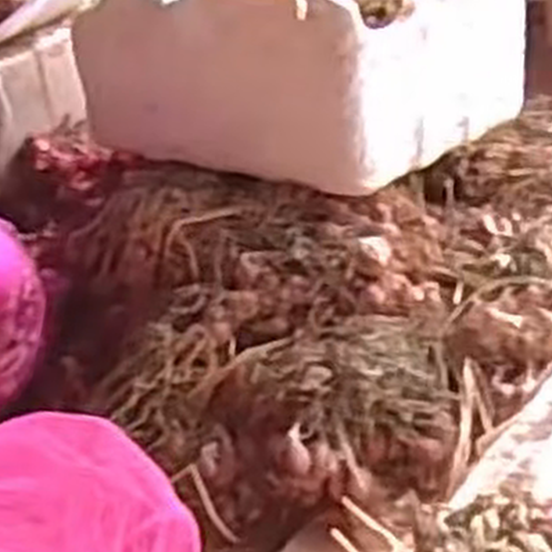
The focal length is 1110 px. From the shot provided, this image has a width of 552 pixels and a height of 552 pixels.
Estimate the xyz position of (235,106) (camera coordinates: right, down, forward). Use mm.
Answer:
(-58, -238, 1543)

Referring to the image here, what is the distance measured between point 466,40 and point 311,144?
0.282 meters

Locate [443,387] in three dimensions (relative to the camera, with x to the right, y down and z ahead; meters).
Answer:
(0.194, 0.128, 1.302)

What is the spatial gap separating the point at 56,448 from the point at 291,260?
0.888 m

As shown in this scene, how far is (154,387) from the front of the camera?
1335 millimetres

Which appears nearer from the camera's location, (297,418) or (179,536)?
(179,536)

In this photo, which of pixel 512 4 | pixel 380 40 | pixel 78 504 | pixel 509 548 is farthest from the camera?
pixel 512 4

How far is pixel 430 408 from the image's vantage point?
128.1cm

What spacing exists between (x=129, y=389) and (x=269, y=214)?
29.4cm

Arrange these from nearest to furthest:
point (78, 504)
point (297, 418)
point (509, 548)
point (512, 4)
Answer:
point (509, 548), point (78, 504), point (297, 418), point (512, 4)

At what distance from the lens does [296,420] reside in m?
1.267

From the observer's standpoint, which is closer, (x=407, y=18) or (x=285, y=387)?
(x=285, y=387)

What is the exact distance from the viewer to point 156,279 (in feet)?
4.767

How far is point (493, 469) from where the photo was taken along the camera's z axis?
2.388 ft

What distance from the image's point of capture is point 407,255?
141.3 cm

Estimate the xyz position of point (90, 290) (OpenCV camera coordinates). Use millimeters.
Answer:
(-252, 18, 1547)

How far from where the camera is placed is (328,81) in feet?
4.560

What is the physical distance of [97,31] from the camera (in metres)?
1.640

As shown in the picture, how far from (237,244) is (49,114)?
579mm

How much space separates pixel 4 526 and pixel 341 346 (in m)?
0.722

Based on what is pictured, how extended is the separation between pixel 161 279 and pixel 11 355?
204 mm

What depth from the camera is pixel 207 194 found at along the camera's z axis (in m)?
1.508

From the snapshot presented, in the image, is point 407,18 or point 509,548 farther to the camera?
point 407,18
